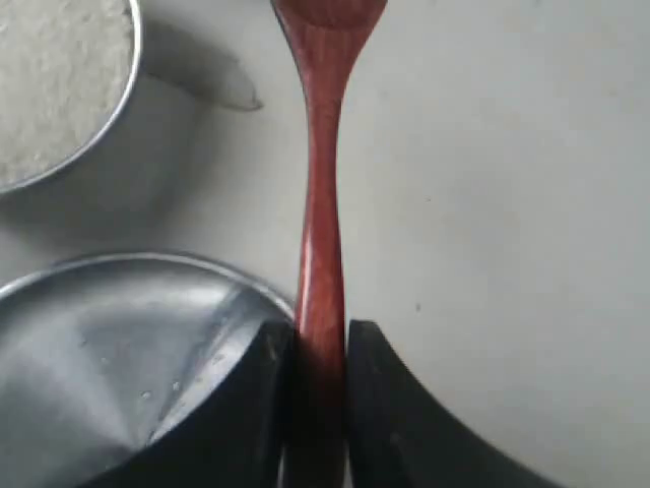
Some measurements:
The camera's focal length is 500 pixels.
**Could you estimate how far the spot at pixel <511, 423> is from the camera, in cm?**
31.0cm.

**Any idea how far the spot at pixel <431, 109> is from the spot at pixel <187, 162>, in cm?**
15.0cm.

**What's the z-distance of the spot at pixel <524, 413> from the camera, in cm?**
31.3cm.

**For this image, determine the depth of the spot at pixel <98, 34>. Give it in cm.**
20.1cm.

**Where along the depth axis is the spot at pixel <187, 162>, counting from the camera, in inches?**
10.3in.

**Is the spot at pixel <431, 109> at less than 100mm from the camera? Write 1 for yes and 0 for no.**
0

